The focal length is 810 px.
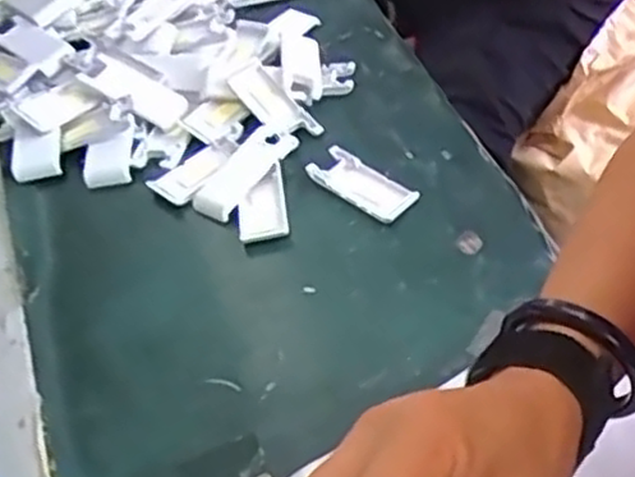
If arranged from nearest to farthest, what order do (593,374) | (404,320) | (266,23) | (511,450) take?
(511,450)
(593,374)
(404,320)
(266,23)

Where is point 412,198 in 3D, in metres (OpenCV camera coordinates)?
(0.083, -0.035, 0.703)

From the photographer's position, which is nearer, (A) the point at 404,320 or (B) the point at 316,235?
(A) the point at 404,320

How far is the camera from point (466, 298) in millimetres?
629

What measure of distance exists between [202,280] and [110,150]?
0.582ft

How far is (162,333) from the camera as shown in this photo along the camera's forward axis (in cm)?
66.4

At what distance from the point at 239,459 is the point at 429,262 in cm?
21.5

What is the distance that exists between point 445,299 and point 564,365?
1.072ft

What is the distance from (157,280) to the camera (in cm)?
70.1

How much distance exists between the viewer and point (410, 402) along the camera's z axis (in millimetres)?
275

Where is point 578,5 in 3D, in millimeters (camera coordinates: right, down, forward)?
(382, -345, 1147)

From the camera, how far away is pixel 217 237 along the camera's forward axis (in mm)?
723

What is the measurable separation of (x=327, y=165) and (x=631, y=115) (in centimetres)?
68.3

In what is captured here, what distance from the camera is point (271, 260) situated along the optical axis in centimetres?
69.7

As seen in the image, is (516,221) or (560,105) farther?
(560,105)

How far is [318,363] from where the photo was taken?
617 mm

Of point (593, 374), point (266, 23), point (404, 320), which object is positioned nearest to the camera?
point (593, 374)

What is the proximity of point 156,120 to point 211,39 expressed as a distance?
115 mm

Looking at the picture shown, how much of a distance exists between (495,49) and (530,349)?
32.04 inches

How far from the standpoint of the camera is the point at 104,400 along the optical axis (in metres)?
0.63

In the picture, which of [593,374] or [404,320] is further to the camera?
[404,320]

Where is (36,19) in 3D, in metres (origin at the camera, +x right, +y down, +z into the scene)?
(-0.272, -0.220, 0.915)

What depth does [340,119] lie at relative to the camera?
0.80 m
